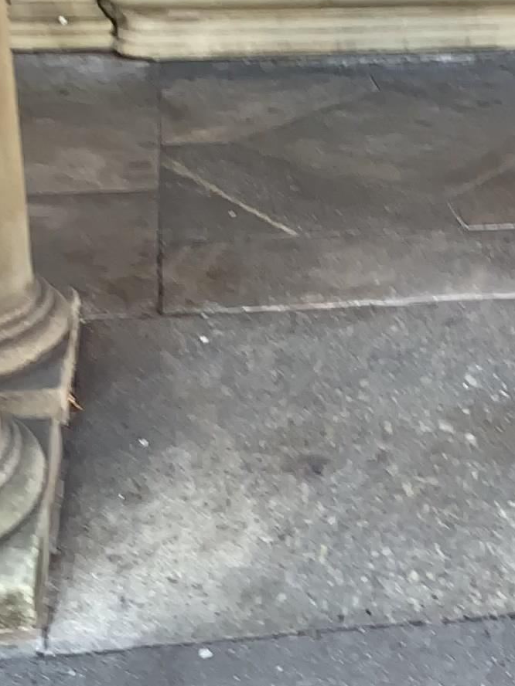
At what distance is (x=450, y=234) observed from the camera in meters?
3.84

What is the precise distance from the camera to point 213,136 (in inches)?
193

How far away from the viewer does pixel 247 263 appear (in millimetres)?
3671

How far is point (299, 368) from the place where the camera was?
3.12 m

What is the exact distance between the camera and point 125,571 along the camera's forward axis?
244 centimetres

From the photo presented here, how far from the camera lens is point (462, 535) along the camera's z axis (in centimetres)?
251

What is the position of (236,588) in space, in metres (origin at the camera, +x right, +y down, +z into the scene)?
(-0.04, 0.46, 2.39)

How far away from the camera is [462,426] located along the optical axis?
2.86 meters

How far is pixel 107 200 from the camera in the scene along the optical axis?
422cm

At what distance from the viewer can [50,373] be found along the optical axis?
9.28 ft
